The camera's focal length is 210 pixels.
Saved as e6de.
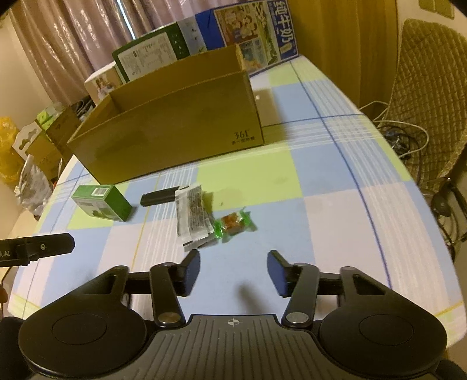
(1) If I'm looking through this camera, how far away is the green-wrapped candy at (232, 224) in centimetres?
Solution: 24.4 cm
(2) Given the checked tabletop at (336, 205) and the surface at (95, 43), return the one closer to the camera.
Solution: The checked tabletop at (336, 205)
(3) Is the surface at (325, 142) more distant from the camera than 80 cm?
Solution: No
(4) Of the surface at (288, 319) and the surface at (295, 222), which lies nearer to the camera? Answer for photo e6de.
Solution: The surface at (288, 319)
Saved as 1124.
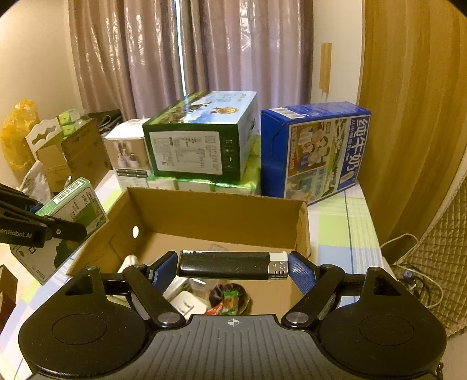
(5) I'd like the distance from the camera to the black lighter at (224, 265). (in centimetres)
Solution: 13.5 cm
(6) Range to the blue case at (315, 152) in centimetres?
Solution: 42.2 cm
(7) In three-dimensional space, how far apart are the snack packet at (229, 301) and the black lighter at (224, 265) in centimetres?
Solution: 20.4 cm
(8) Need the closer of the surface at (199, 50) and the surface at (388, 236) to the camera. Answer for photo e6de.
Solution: The surface at (388, 236)
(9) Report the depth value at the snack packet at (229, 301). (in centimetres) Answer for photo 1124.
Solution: 30.7 cm
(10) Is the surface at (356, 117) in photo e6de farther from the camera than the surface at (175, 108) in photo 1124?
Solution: No
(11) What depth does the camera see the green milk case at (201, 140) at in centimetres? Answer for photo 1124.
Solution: 39.4 cm
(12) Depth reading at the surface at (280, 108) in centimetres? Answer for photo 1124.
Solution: 41.1 cm
